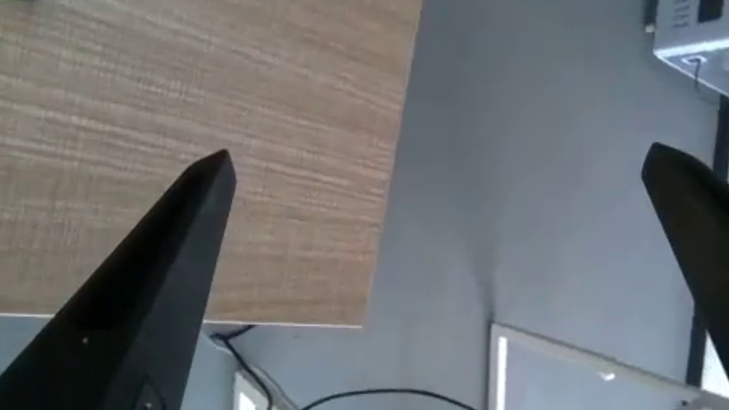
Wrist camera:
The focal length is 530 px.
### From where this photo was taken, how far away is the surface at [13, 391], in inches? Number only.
2.7

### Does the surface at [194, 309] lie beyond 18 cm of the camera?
No.

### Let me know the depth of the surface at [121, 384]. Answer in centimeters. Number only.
7.3

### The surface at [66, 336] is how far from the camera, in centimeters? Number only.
7.6

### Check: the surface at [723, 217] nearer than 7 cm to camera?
No.

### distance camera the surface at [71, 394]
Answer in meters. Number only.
0.069

